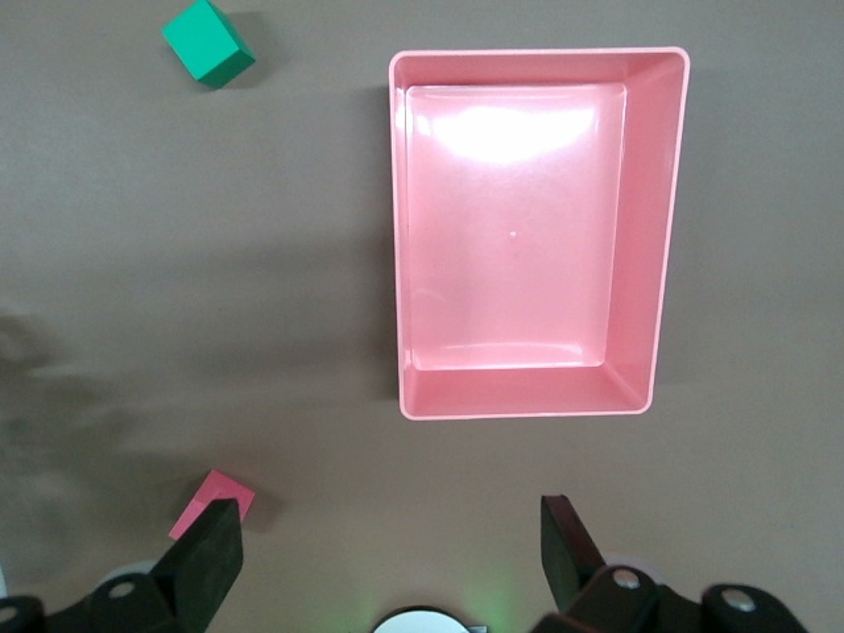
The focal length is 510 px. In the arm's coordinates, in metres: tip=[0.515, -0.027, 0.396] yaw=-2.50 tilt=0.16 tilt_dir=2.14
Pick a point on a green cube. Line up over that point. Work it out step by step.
Green cube: pixel (203, 38)
Where the gripper would land: (415, 273)
Offset right in the picture ≈ -0.178 m
Offset up in the picture ≈ 0.219 m
Picture right, in the arm's axes = (cos(yaw), sin(yaw)) = (cos(-2.50), sin(-2.50)) = (-0.801, -0.598)
Picture up, in the arm's axes = (-sin(yaw), cos(yaw)) = (0.598, -0.801)
Move = offset right × picture right + offset up × picture up = -0.178 × (-0.801, -0.598) + 0.219 × (0.598, -0.801) = (0.274, -0.069) m
New position = tip + move = (0.515, -0.027) + (0.274, -0.069) = (0.789, -0.096) m
Length of the move = √(0.274² + (-0.069)²) = 0.283 m
Lined up already (within 0.02 m)? 0.283 ≥ 0.02, so no
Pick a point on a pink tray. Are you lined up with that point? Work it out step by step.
Pink tray: pixel (534, 157)
Where the gripper would land: (415, 273)
Offset right in the picture ≈ 0.123 m
Offset up in the picture ≈ 0.119 m
Picture right, in the arm's axes = (cos(yaw), sin(yaw)) = (cos(-2.50), sin(-2.50)) = (-0.801, -0.598)
Picture up, in the arm's axes = (-sin(yaw), cos(yaw)) = (0.598, -0.801)
Move = offset right × picture right + offset up × picture up = 0.123 × (-0.801, -0.598) + 0.119 × (0.598, -0.801) = (-0.027, -0.169) m
New position = tip + move = (0.515, -0.027) + (-0.027, -0.169) = (0.488, -0.196) m
Length of the move = √((-0.027)² + (-0.169)²) = 0.171 m
Lined up (within 0.02 m)? 0.171 ≥ 0.02, so no
